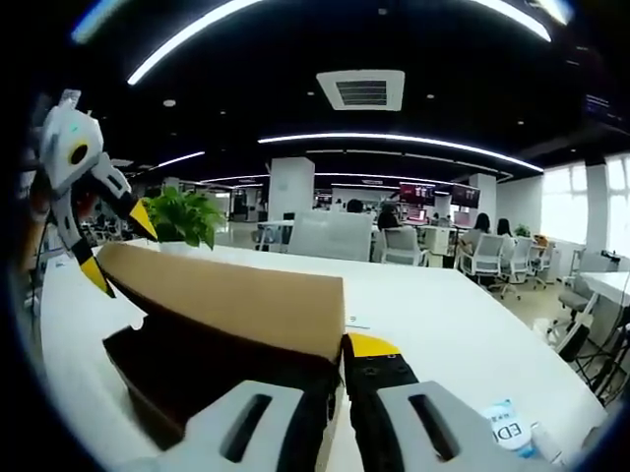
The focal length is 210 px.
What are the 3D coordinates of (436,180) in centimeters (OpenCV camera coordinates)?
(279.4, -156.8, 481.6)

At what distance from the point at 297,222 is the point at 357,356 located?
1145 mm

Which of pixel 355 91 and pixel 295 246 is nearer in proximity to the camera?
pixel 295 246

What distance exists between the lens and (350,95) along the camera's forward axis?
2151 millimetres

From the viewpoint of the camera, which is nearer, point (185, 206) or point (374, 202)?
point (185, 206)

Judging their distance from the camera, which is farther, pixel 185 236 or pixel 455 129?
pixel 455 129

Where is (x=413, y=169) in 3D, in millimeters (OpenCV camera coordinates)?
(2139, -1806, 4821)

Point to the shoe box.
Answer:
[213, 339]

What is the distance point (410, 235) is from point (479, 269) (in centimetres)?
109.8

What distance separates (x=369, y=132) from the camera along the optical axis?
3.32 meters

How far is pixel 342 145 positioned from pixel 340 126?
3.565 feet

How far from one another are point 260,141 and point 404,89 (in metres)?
3.10

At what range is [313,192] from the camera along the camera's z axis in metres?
4.89

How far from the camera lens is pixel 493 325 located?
372mm

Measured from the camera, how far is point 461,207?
9.622ft

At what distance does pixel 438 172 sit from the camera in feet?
15.75

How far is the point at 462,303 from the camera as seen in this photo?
20.59 inches

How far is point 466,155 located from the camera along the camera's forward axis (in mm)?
3880
